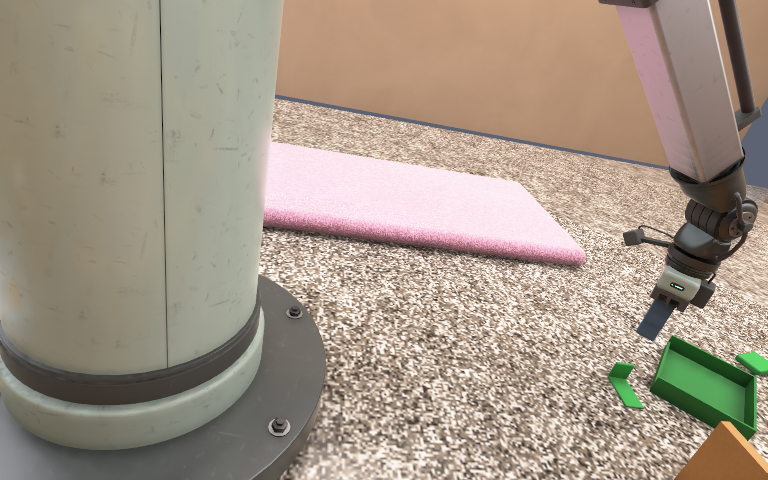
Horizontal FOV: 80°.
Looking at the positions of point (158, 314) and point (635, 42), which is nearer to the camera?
point (158, 314)

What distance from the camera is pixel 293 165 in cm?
128.0

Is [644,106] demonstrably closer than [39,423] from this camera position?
No

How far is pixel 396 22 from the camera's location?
2069mm

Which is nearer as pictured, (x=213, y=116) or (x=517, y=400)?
(x=213, y=116)

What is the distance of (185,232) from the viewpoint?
1.337ft

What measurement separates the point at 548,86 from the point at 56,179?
2.333 m

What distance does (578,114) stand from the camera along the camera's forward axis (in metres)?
2.379

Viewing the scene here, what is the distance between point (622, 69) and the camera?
2.288 metres

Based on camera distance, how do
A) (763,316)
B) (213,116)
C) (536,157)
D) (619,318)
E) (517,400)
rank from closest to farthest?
(213,116) → (517,400) → (619,318) → (763,316) → (536,157)

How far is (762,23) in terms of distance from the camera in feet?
7.388

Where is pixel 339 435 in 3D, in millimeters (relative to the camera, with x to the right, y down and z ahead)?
(-59, 259, 606)

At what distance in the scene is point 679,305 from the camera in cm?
67.8

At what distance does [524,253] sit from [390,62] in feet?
4.482

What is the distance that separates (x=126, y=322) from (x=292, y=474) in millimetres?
270

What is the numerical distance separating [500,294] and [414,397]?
39.4 cm

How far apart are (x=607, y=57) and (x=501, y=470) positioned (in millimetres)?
2244

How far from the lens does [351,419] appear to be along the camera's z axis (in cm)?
63.2

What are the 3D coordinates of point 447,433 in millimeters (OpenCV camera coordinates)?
(90, 273, 646)

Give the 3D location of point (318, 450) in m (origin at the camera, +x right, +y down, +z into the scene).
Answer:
(-0.083, 0.267, 0.580)

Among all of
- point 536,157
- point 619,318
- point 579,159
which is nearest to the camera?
point 619,318

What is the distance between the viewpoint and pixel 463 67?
2.199m

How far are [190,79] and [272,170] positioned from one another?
885mm
